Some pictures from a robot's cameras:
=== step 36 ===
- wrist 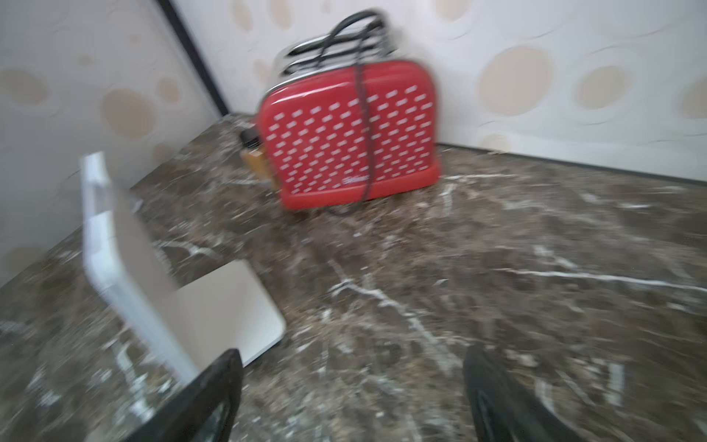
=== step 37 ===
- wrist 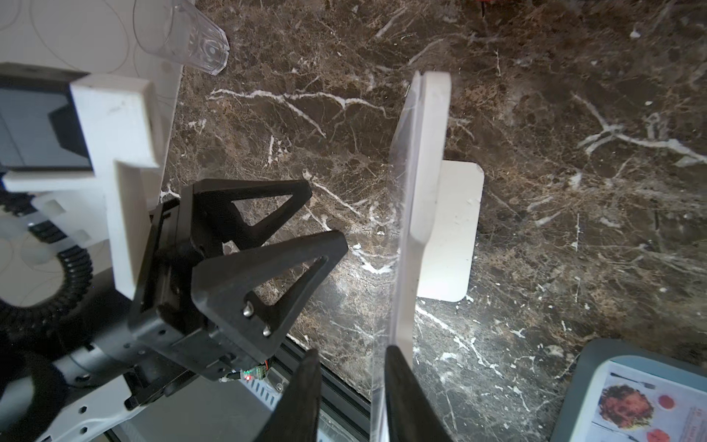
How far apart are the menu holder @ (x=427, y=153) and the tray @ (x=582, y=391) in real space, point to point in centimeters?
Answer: 28.0
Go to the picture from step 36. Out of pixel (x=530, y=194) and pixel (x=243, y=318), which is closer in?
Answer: pixel (x=243, y=318)
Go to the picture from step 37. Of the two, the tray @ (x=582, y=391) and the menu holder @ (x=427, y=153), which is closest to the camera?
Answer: menu holder
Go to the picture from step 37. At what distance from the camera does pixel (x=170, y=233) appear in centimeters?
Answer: 14.0
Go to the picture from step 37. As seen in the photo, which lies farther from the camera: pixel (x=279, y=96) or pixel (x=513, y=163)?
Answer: pixel (x=279, y=96)
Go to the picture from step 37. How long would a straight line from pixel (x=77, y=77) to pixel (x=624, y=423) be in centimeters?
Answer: 45.3
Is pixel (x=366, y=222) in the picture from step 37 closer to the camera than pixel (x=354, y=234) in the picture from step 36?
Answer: yes
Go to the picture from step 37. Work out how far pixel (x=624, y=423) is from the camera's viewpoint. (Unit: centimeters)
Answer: 23.8
